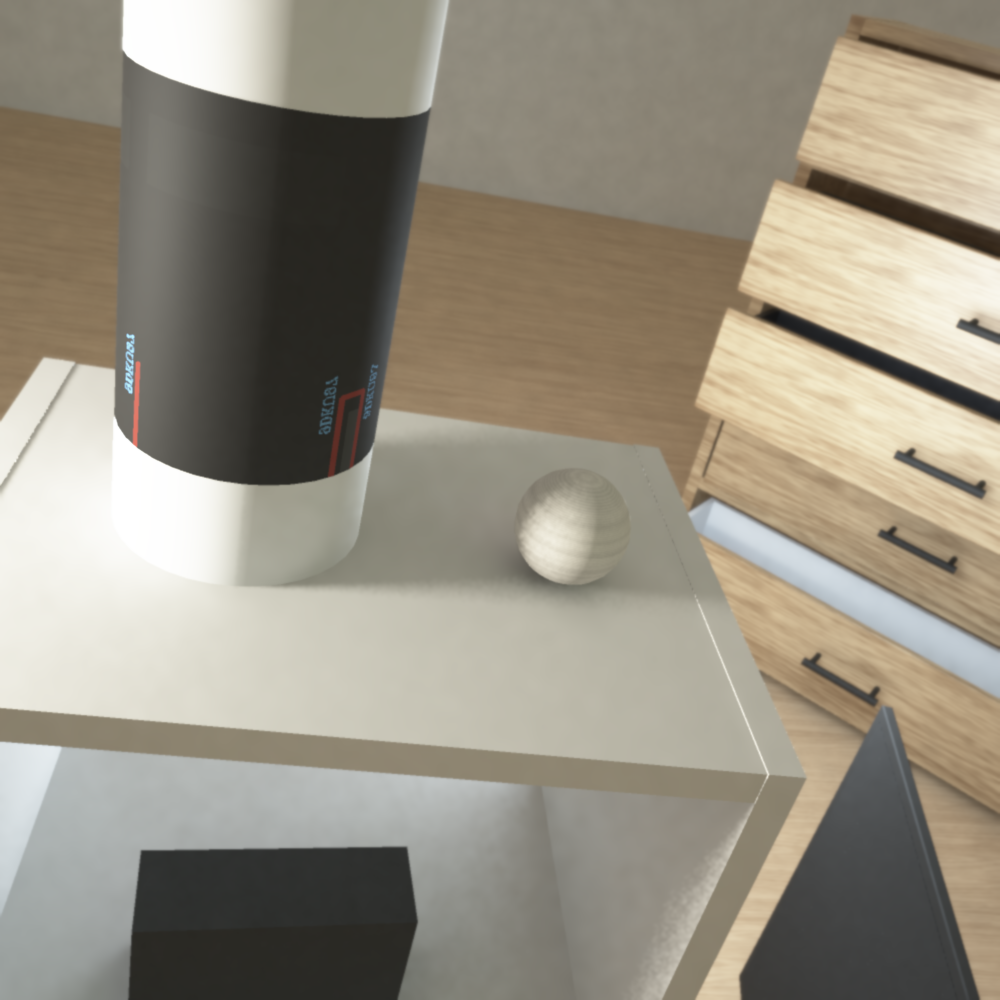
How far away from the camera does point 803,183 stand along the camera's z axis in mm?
1309

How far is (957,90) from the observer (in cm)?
109.5

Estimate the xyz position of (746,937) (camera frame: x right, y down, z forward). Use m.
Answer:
(0.249, 0.443, 1.058)

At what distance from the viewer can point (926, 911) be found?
2.007 feet

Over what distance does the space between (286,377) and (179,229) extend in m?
0.051

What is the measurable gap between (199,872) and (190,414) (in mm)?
210

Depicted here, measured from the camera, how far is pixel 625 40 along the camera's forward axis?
308.0 centimetres

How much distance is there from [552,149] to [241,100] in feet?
10.240

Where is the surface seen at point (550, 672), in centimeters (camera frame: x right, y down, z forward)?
(1.7, 5.7, 34.5)

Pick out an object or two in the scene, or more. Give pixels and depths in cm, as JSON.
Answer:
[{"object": "block", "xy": [272, 924], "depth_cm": 41.2}]

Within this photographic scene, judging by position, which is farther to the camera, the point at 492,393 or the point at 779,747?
the point at 492,393

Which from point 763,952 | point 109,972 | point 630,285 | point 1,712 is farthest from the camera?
point 630,285

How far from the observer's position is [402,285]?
7.972 feet

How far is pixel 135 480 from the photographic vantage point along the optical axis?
33.9cm

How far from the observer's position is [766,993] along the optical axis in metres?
0.834

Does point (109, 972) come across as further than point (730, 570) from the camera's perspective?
No

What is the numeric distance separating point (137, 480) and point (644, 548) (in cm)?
19.7

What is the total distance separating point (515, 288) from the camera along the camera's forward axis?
2.577 m
